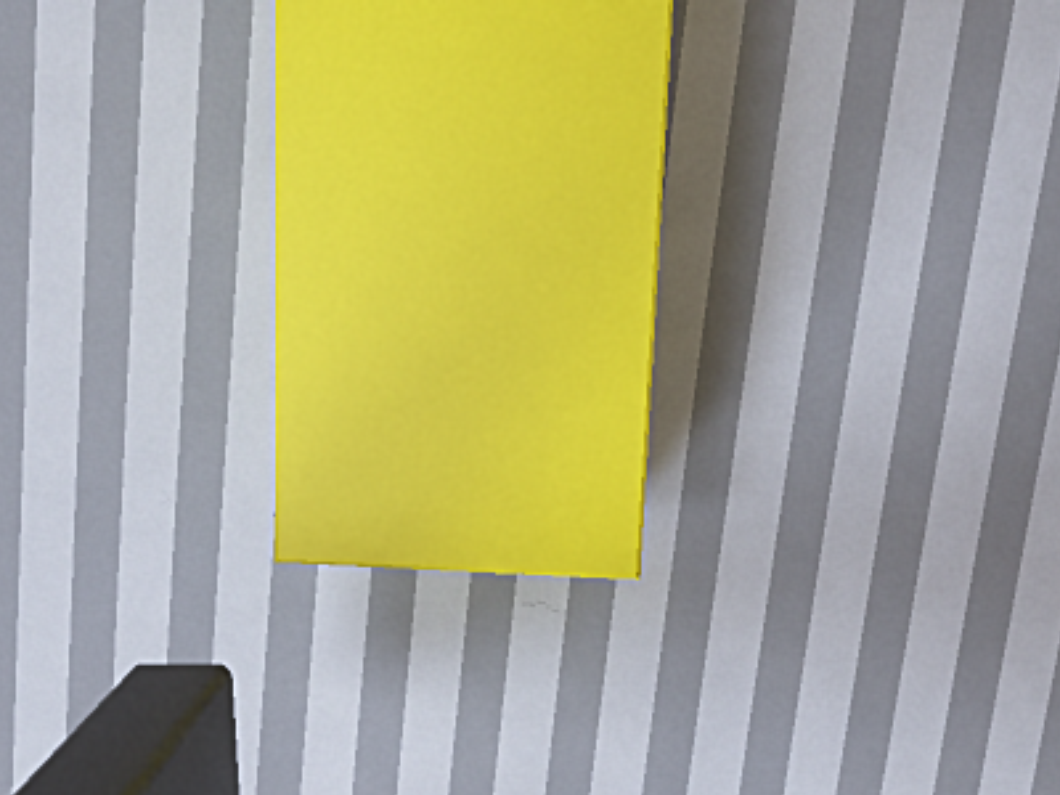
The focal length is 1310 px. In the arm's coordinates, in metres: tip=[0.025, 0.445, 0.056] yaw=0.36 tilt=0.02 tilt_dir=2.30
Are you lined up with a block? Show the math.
Block: pixel (467, 282)
Going straight down, the gripper lands at: (650, 627)
Gap right in the picture ≈ -0.023 m
Gap up in the picture ≈ 0.057 m
Picture right, in the arm's axes = (cos(yaw), sin(yaw)) = (cos(0.36), sin(0.36)) = (0.936, 0.352)
Picture up, in the arm's axes = (-sin(yaw), cos(yaw)) = (-0.352, 0.936)
Move = gap right × picture right + gap up × picture up = -0.023 × (0.936, 0.352) + 0.057 × (-0.352, 0.936) = (-0.042, 0.045) m
New position = tip + move = (0.025, 0.445) + (-0.042, 0.045) = (-0.017, 0.490) m
Distance to move = √((-0.042)² + 0.045²) = 0.062 m
Lined up (within 0.02 m)? 0.062 ≥ 0.02, so no
